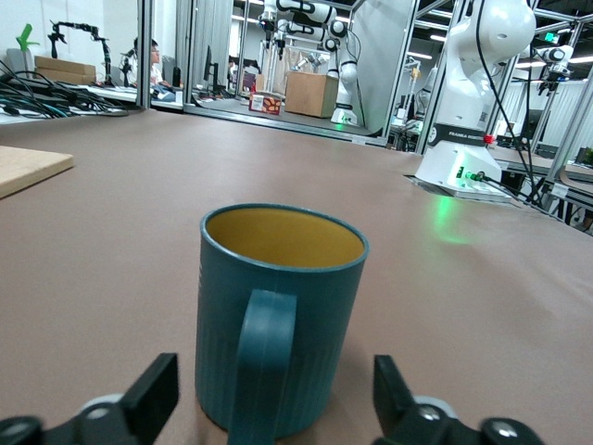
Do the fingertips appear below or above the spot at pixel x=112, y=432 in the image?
above
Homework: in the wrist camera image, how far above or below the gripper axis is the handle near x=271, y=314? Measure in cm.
up: 3.5 centimetres
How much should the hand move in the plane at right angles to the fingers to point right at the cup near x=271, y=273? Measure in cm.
left: 0.0 centimetres; up: 4.7 centimetres
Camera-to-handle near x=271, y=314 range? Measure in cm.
approximately 12.4 centimetres
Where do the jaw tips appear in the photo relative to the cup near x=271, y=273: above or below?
below
